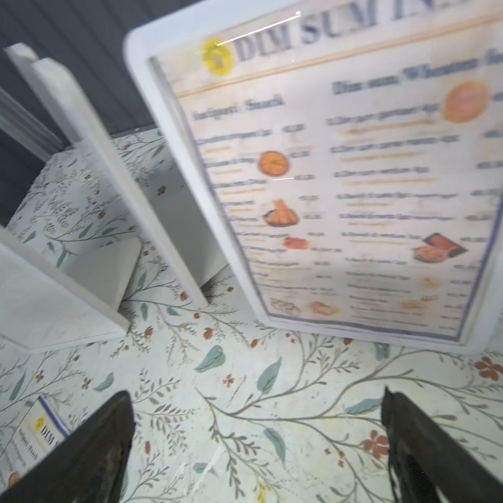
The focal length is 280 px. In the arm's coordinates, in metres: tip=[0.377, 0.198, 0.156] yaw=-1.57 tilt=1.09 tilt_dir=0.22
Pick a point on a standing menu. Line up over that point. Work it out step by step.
Standing menu: at (351, 182)
Going straight down, the gripper lands at: (337, 429)
Error right in the image ≈ 0.042 m
Error up in the image ≈ 0.093 m
Image right, in the arm's axes = (cos(yaw), sin(yaw)) = (cos(-1.57), sin(-1.57)) = (0.001, -1.000)
Image up, in the arm's axes = (-sin(yaw), cos(yaw)) = (1.000, 0.001)
Move = error right * image right + error up * image up = 0.042 * (0.001, -1.000) + 0.093 * (1.000, 0.001) = (0.093, -0.042) m
Goal = tip + move = (0.377, 0.198) + (0.093, -0.042) = (0.470, 0.156) m
Distance to move = sqrt(0.093^2 + (-0.042)^2) = 0.102 m
Lined up to begin with (within 0.02 m)? 0.102 >= 0.02, so no
